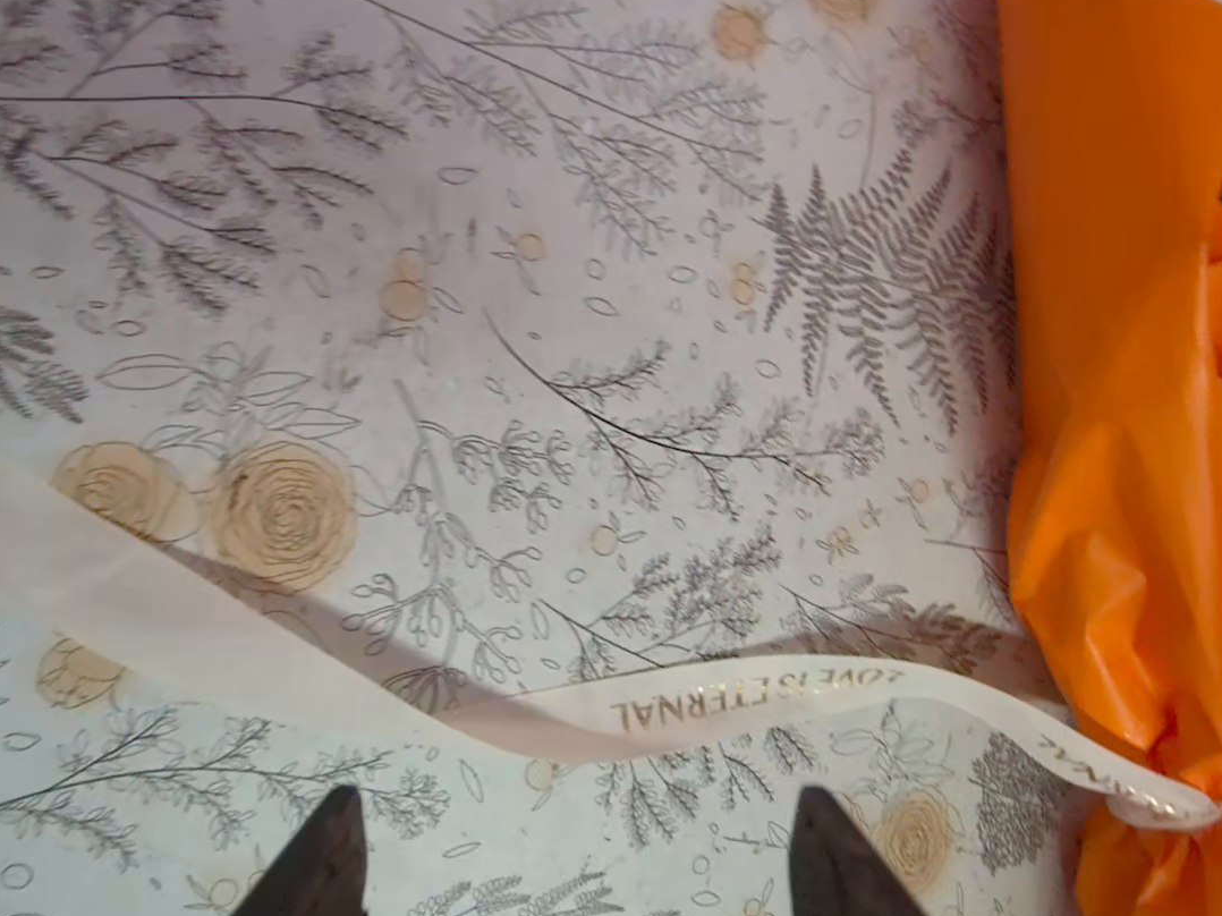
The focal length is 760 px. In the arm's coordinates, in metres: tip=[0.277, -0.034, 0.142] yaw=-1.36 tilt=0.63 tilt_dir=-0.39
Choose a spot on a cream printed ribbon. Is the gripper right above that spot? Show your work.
Cream printed ribbon: at (59, 559)
Going straight down, the gripper lands at: (396, 602)
Error right in the picture ≈ -0.082 m
Error up in the picture ≈ 0.018 m
Picture right, in the arm's axes = (cos(yaw), sin(yaw)) = (cos(-1.36), sin(-1.36)) = (0.209, -0.978)
Picture up, in the arm's axes = (-sin(yaw), cos(yaw)) = (0.978, 0.209)
Move = error right × picture right + error up × picture up = -0.082 × (0.209, -0.978) + 0.018 × (0.978, 0.209) = (0.000, 0.084) m
Goal = tip + move = (0.277, -0.034) + (0.000, 0.084) = (0.277, 0.050) m
Distance to move = √(0.000² + 0.084²) = 0.084 m
Lined up (within 0.02 m)? 0.084 ≥ 0.02, so no
